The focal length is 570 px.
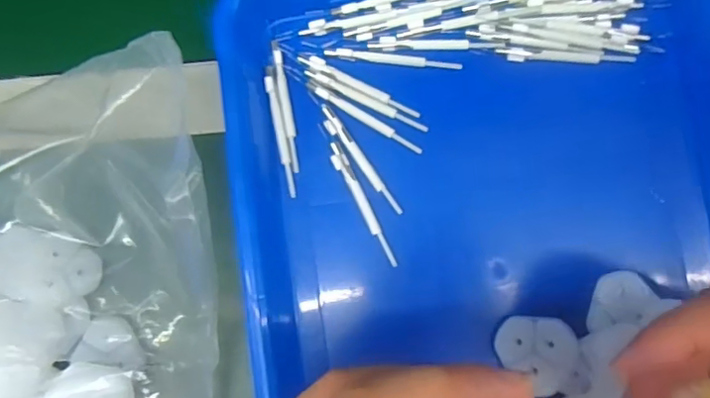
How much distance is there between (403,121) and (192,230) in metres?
0.119

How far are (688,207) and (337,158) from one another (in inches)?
7.07

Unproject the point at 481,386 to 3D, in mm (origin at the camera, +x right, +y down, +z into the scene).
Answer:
(39, 59, 176)

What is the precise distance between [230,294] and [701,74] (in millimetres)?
258

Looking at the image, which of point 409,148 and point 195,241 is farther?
point 409,148

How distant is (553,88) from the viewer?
0.295m

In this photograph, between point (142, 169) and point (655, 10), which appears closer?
point (142, 169)

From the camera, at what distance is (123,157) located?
0.787ft

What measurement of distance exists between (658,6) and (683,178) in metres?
0.088

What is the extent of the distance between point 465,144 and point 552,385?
12.6 centimetres

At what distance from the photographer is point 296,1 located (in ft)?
1.013

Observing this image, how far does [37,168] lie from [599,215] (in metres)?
0.273

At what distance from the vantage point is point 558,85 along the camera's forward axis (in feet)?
0.969

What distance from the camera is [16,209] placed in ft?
0.819

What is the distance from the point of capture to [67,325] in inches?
11.47

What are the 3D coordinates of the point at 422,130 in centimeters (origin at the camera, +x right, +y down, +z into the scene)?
(3.5, -3.6, 29.5)

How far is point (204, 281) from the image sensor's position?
272 mm

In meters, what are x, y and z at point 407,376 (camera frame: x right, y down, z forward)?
(0.016, 0.055, 0.174)

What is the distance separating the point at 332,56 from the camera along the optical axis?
0.297m

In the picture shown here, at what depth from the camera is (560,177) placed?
0.301m
